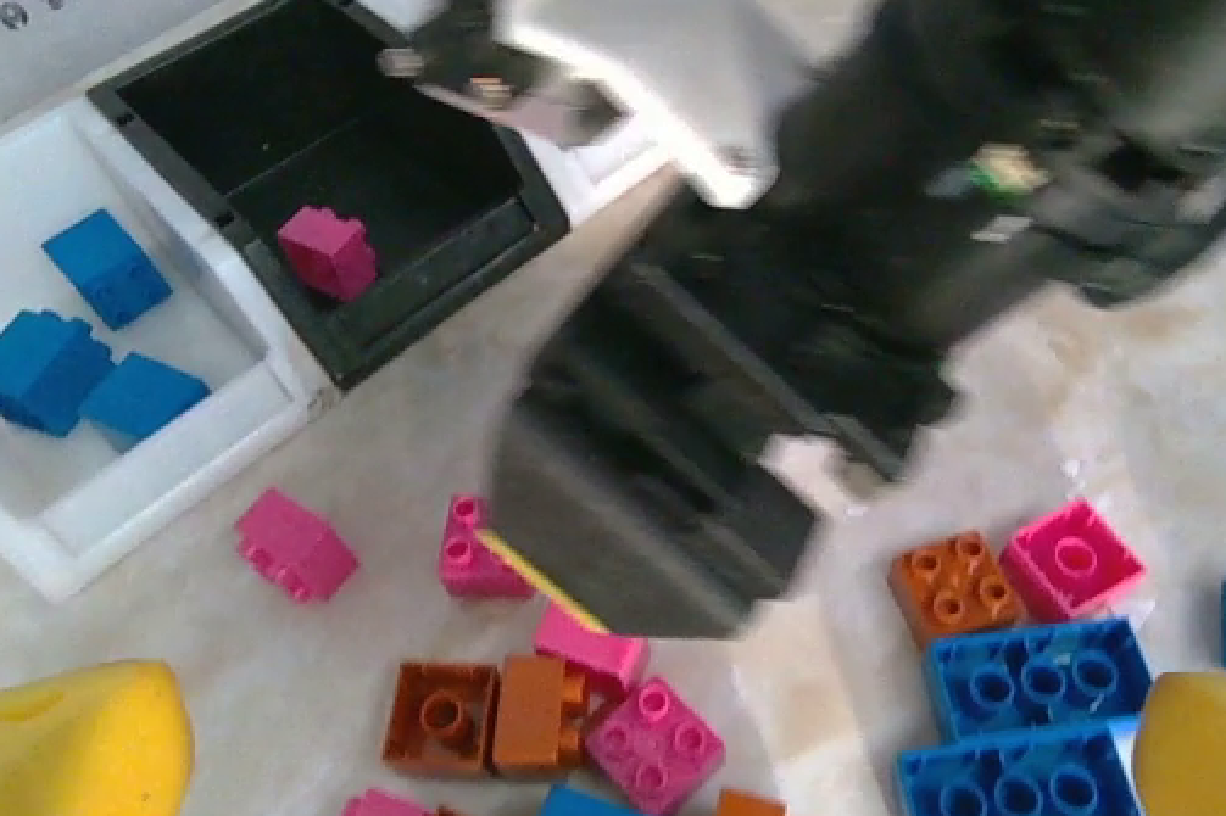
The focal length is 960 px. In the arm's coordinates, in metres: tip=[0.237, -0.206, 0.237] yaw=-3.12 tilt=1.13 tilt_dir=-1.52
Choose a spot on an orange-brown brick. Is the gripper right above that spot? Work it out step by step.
Orange-brown brick: pixel (951, 590)
Where the gripper would land: below the picture
Offset right in the picture ≈ 0.084 m
Offset up in the picture ≈ 0.108 m
Picture right, in the arm's axes = (cos(yaw), sin(yaw)) = (cos(-3.12), sin(-3.12)) = (-1.000, -0.022)
Picture up, in the arm's axes = (-sin(yaw), cos(yaw)) = (0.022, -1.000)
Move = offset right * picture right + offset up * picture up = 0.084 * (-1.000, -0.022) + 0.108 * (0.022, -1.000) = (-0.082, -0.110) m
Goal = tip + move = (0.237, -0.206) + (-0.082, -0.110) = (0.155, -0.316) m
Length of the move = sqrt((-0.082)^2 + (-0.110)^2) = 0.137 m
Lined up (within 0.02 m)? 0.137 >= 0.02, so no
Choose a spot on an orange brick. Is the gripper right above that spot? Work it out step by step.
Orange brick: pixel (539, 714)
Where the gripper would land: below the picture
Offset right in the picture ≈ -0.047 m
Offset up in the picture ≈ 0.066 m
Picture right, in the arm's axes = (cos(yaw), sin(yaw)) = (cos(-3.12), sin(-3.12)) = (-1.000, -0.022)
Picture up, in the arm's axes = (-sin(yaw), cos(yaw)) = (0.022, -1.000)
Move = offset right * picture right + offset up * picture up = -0.047 * (-1.000, -0.022) + 0.066 * (0.022, -1.000) = (0.048, -0.065) m
Goal = tip + move = (0.237, -0.206) + (0.048, -0.065) = (0.285, -0.271) m
Length of the move = sqrt(0.048^2 + (-0.065)^2) = 0.081 m
Lined up (within 0.02 m)? 0.081 >= 0.02, so no
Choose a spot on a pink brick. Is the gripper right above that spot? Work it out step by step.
Pink brick: pixel (654, 744)
Where the gripper would land: below the picture
Offset right in the picture ≈ -0.013 m
Offset up in the picture ≈ 0.060 m
Picture right, in the arm's axes = (cos(yaw), sin(yaw)) = (cos(-3.12), sin(-3.12)) = (-1.000, -0.022)
Picture up, in the arm's axes = (-sin(yaw), cos(yaw)) = (0.022, -1.000)
Move = offset right * picture right + offset up * picture up = -0.013 * (-1.000, -0.022) + 0.060 * (0.022, -1.000) = (0.014, -0.060) m
Goal = tip + move = (0.237, -0.206) + (0.014, -0.060) = (0.251, -0.266) m
Length of the move = sqrt(0.014^2 + (-0.060)^2) = 0.062 m
Lined up (within 0.02 m)? 0.062 >= 0.02, so no
